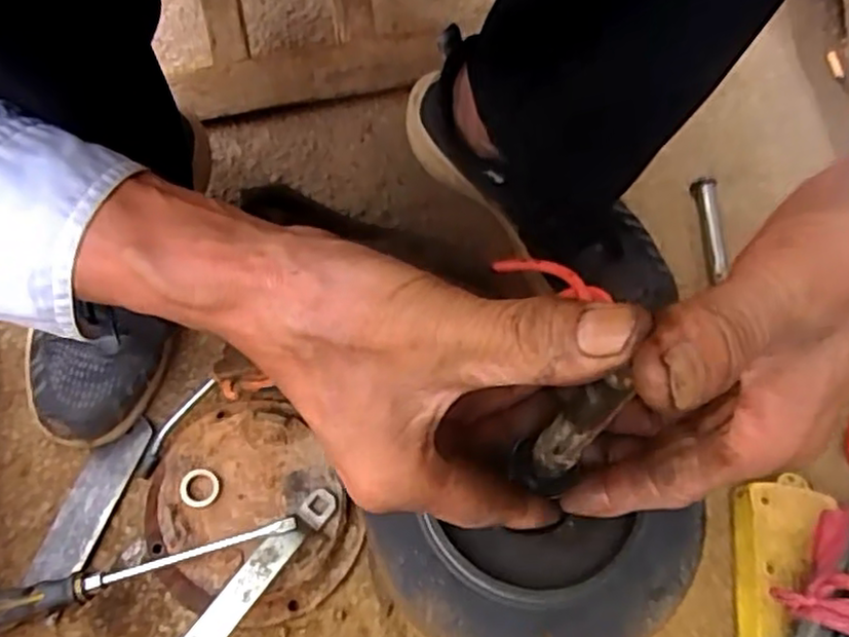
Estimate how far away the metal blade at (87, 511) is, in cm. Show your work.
Edge pixels: (140, 418), (52, 579)
Actual span: about 13.2 cm
Span in pixels = sqrt((140 - 52)^2 + (579 - 418)^2) = 183 px
Focal length: about 710 px
Distance from the camera = focal length * actual span / span in pixels = 710 * 13.2 / 183 = 51.2 cm
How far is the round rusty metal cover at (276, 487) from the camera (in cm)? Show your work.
Edge pixels: (255, 398), (255, 627)
Actual span: about 15.6 cm
Span in pixels = 627 - 398 = 229 px
Distance from the camera = focal length * actual span / span in pixels = 710 * 15.6 / 229 = 48.4 cm
